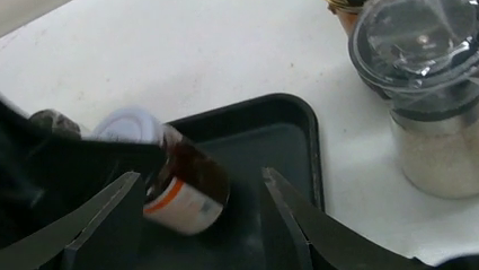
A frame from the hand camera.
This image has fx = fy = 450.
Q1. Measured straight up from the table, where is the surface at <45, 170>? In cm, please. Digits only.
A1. 17.6

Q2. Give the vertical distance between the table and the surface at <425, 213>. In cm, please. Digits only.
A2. 0.0

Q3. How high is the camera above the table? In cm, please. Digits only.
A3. 29.1

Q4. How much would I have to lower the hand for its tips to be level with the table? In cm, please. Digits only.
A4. 17.6

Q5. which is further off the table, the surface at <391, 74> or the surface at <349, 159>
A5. surface at <391, 74>

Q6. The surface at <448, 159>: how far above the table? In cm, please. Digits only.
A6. 5.2

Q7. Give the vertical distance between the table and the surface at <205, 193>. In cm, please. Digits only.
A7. 4.6

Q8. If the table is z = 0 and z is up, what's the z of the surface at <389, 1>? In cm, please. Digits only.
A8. 13.1

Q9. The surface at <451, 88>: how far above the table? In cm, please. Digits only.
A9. 12.2

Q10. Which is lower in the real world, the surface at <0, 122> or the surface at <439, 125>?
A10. surface at <439, 125>

